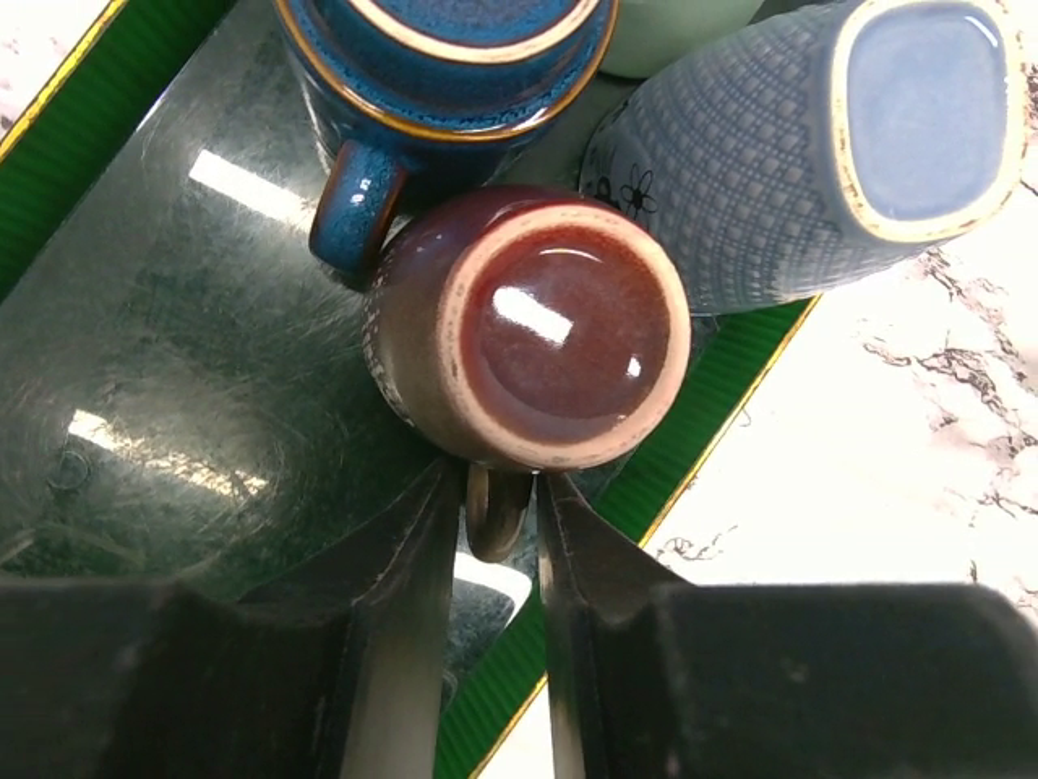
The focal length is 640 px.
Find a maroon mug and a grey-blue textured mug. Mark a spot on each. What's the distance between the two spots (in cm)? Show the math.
Maroon mug: pixel (544, 333), depth ≈ 10.3 cm
Grey-blue textured mug: pixel (811, 146), depth ≈ 10.7 cm
Difference across the image ≈ 5.6 cm
Depth difference = 10.7 − 10.3 = 0.4 cm
Straight-line distance = √(difference across the image² + depth difference²) = √(5.6² + 0.4²) = 5.6 cm
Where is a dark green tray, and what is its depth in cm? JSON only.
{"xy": [164, 374], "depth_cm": 16.6}
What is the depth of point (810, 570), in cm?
22.6
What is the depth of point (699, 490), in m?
0.212
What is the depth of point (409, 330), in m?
0.110
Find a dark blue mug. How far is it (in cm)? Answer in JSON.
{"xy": [440, 49], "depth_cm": 9.7}
